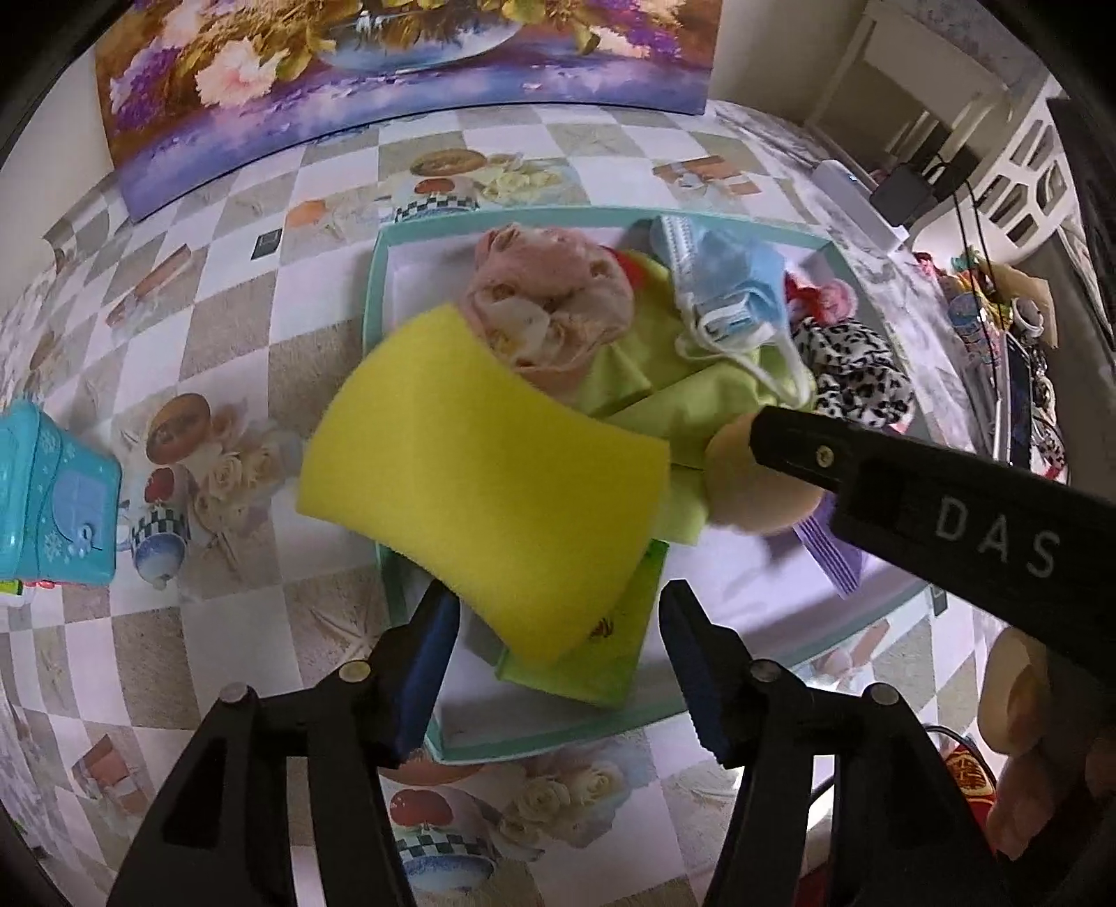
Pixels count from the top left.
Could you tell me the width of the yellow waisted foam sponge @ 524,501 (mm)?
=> I'd estimate 56 mm.
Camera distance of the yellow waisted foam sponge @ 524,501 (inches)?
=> Roughly 4.3 in from the viewpoint.
